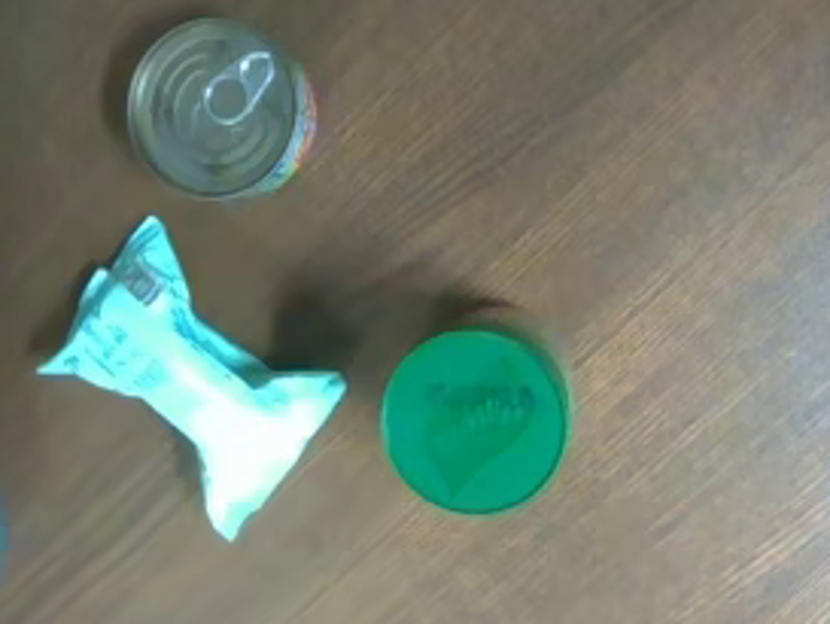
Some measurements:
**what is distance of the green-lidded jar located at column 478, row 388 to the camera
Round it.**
35 cm

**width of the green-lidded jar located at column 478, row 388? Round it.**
6 cm

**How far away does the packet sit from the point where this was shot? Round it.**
41 cm

